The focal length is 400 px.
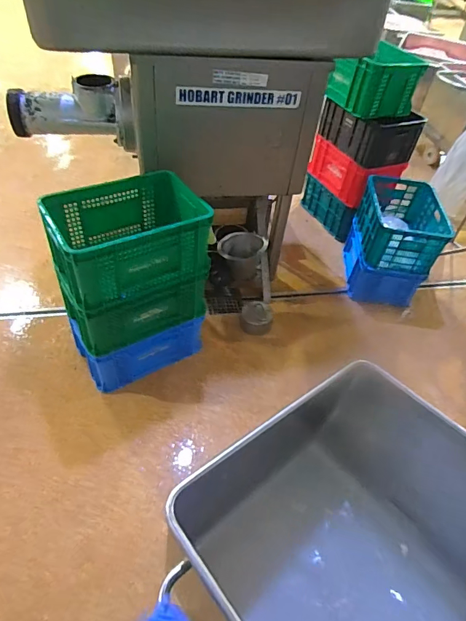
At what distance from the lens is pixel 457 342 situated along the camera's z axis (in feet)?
6.41

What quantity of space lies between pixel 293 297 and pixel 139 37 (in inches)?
54.18

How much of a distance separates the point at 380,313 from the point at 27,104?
6.353 feet

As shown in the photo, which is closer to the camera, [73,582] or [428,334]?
[73,582]

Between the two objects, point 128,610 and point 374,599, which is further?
point 128,610

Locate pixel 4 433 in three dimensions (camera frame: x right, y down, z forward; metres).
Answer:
(-0.894, 0.480, 1.575)

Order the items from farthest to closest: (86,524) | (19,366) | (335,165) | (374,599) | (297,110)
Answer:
(335,165) > (19,366) > (297,110) > (86,524) > (374,599)

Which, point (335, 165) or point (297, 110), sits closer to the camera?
point (297, 110)

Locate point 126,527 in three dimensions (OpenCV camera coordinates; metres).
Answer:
(-0.361, 0.734, 1.363)

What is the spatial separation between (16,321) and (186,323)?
3.137 ft

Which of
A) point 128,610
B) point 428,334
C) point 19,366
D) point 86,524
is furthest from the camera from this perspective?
point 428,334

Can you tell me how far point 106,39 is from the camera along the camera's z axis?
1248 mm

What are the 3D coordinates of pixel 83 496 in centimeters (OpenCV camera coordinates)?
(-53.7, 66.9, 144.9)

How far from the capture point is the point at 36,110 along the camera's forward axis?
1.59 meters

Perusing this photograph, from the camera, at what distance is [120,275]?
4.326 ft

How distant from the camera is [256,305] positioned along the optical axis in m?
1.96

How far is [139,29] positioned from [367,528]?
166.6 centimetres

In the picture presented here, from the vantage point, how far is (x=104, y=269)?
4.184ft

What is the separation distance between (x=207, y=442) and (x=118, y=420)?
39.2 centimetres

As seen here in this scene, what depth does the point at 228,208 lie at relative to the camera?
2.12 m

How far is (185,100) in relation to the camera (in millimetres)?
1475

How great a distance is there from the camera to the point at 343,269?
7.792 ft

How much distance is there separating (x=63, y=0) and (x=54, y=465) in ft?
5.06
